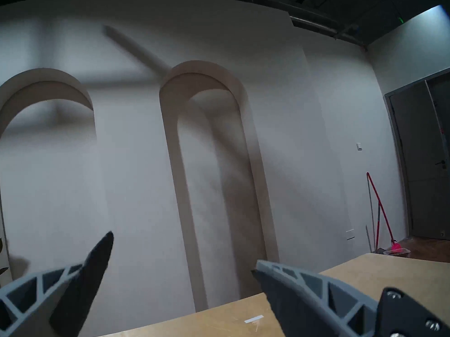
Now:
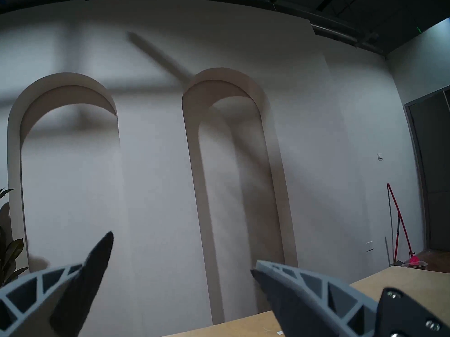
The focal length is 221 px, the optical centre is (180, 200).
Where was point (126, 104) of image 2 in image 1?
[103, 99]
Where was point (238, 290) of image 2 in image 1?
[221, 281]
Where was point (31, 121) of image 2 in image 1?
[7, 119]
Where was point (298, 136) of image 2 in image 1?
[276, 128]
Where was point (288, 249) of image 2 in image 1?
[269, 240]
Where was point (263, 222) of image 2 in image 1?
[243, 214]
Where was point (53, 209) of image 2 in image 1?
[31, 207]
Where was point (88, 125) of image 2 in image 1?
[64, 121]
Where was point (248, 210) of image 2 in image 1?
[228, 202]
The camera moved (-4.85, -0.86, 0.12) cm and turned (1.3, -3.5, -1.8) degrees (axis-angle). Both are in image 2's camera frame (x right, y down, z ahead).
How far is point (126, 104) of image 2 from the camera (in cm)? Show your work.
Match in image 1: (103, 99)
Lens distortion: small
Without the rotation = (103, 99) rotated by (-1.3, 3.5, 1.8) degrees = (122, 105)
Disparity in x = 122 - 126 = -4 px, too small to triangulate
Depth by eye: about 159.4 cm
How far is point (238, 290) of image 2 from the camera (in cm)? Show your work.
Match in image 1: (221, 281)
Lens distortion: small
Without the rotation = (221, 281) rotated by (-1.3, 3.5, 1.8) degrees = (233, 289)
Disparity in x = 233 - 238 = -5 px, too small to triangulate
Depth by eye: about 182.8 cm
